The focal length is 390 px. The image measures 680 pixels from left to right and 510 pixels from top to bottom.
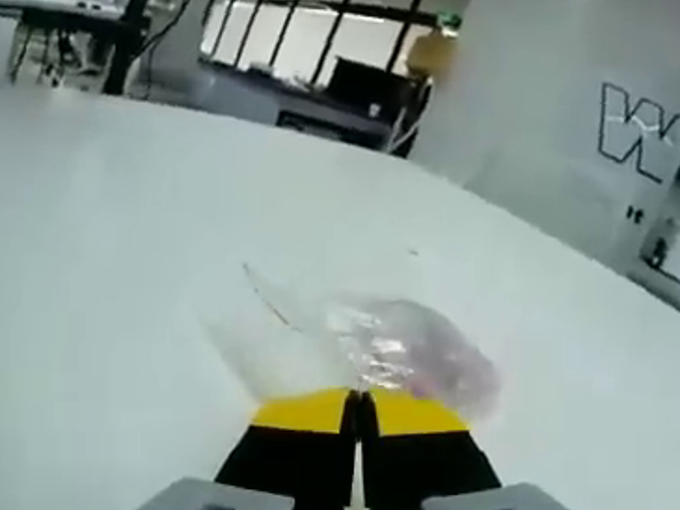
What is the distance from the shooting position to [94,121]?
378mm

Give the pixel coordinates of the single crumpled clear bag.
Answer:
[362, 341]

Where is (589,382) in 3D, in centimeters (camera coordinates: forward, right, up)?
(23.5, 18.0, -9.9)

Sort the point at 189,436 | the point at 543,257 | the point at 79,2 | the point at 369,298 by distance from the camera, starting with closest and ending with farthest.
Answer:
the point at 189,436, the point at 369,298, the point at 79,2, the point at 543,257

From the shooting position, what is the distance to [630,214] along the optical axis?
1.938 metres

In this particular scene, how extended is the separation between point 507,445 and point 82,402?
0.583 ft

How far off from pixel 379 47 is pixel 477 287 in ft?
13.197

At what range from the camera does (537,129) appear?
2.260 meters

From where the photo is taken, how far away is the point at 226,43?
5.087 m

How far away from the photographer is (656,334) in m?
0.392

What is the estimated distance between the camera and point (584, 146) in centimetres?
208.9

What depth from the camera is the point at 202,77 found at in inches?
91.52

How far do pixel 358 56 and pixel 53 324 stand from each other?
4337 millimetres

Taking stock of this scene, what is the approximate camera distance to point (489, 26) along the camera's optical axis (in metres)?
2.302

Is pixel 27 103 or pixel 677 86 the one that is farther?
pixel 677 86

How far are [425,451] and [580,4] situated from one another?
2.910 m

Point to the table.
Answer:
(8, 304)

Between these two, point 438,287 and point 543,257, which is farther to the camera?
point 543,257

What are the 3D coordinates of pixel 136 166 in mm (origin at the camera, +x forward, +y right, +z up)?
(309, -180, 74)
